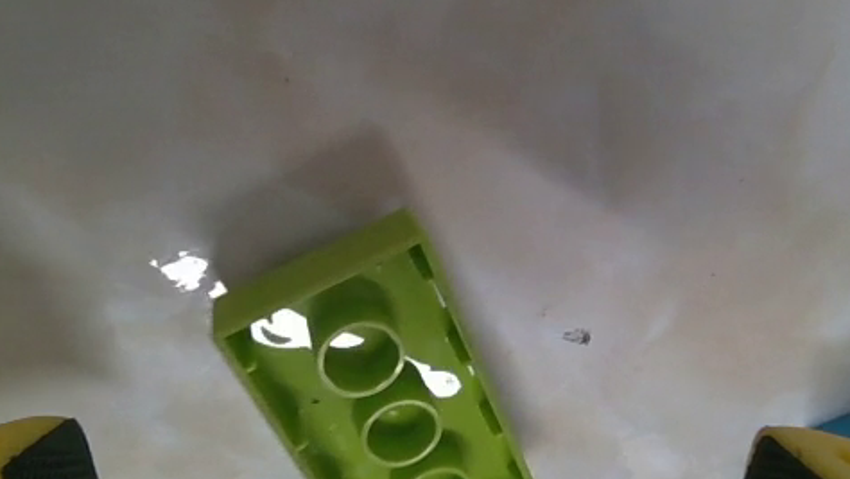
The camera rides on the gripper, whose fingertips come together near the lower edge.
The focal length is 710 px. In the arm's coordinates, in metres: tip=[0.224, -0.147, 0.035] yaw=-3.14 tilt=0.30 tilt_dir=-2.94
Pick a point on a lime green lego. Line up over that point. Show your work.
Lime green lego: pixel (381, 411)
Spot straight below the gripper: (387, 391)
Error right in the picture ≈ -0.001 m
Error up in the picture ≈ -0.004 m
Picture right, in the arm's axes = (cos(yaw), sin(yaw)) = (cos(-3.14), sin(-3.14)) = (-1.000, -0.002)
Picture up, in the arm's axes = (-sin(yaw), cos(yaw)) = (0.002, -1.000)
Move = error right * picture right + error up * picture up = -0.001 * (-1.000, -0.002) + (-0.004) * (0.002, -1.000) = (0.001, 0.004) m
New position = tip + move = (0.224, -0.147) + (0.001, 0.004) = (0.225, -0.143) m
Length of the move = sqrt(0.001^2 + 0.004^2) = 0.004 m
Already lined up (within 0.02 m)? 0.004 < 0.02, so yes
